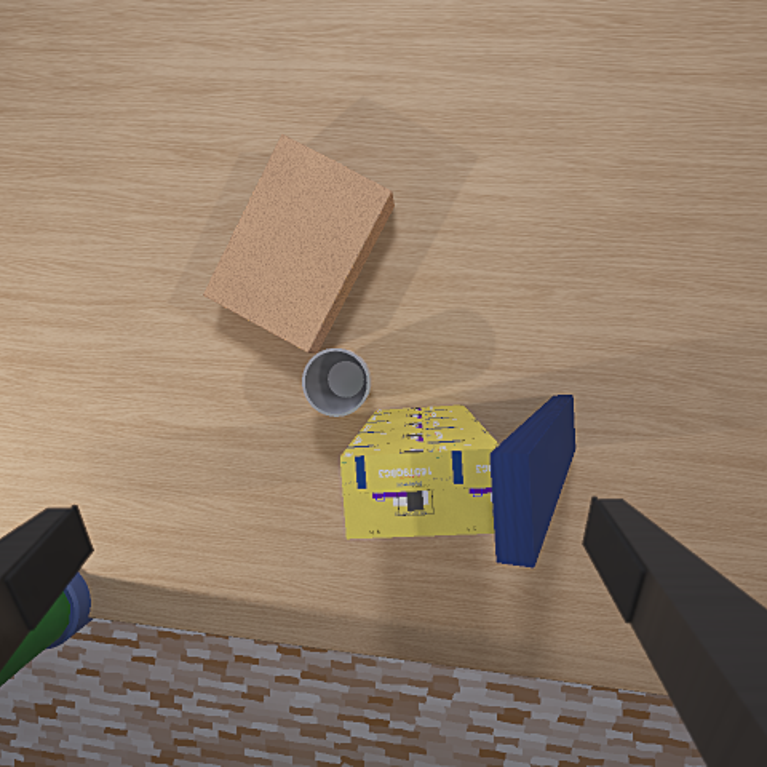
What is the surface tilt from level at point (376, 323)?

roughly 0°

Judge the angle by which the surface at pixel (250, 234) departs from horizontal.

roughly 0°

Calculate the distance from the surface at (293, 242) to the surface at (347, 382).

roughly 0.14 m

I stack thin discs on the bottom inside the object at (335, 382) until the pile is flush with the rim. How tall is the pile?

roughly 0.06 m

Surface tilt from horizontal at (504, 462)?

roughly 22°

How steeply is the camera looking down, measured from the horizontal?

roughly 84°

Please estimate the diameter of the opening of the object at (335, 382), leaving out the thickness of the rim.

roughly 0.05 m

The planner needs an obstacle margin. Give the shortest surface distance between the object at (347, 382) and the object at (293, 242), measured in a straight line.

roughly 0.01 m

